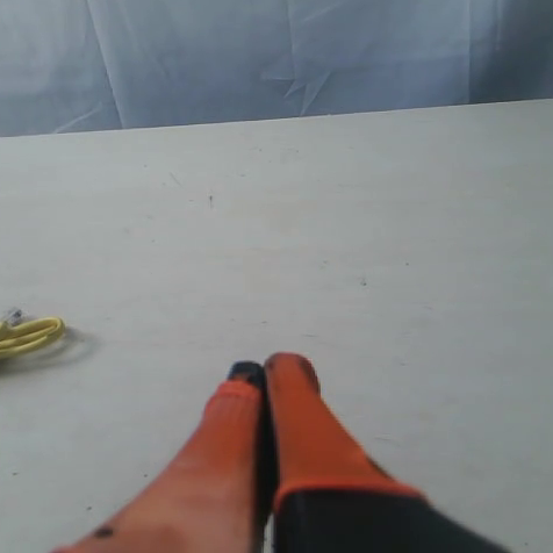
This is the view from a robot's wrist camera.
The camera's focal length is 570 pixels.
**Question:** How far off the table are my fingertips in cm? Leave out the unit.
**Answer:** 16.5

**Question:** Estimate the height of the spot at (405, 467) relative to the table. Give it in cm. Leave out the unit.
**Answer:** 0.0

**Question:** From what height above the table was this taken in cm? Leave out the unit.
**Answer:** 26.1

